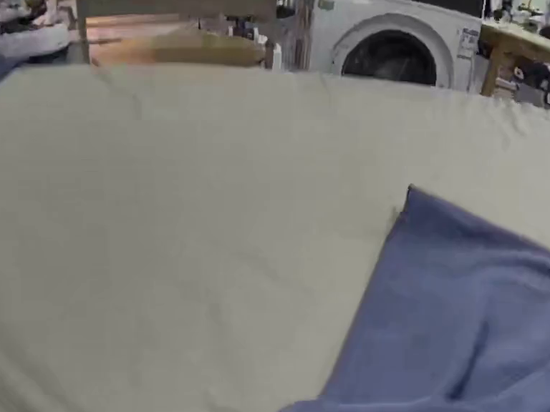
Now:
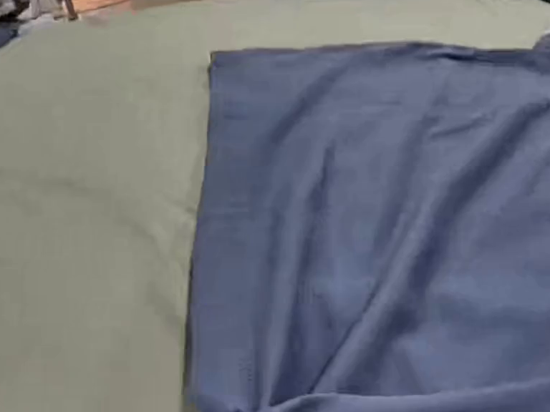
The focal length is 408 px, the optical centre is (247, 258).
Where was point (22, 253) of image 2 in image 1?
out of view
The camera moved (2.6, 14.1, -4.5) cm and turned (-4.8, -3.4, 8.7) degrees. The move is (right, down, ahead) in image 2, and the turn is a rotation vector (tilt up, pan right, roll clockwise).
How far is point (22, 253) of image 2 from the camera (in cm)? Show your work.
Same point in image 1: out of view, so can't triangulate
Estimated depth ≈ 22.8 cm
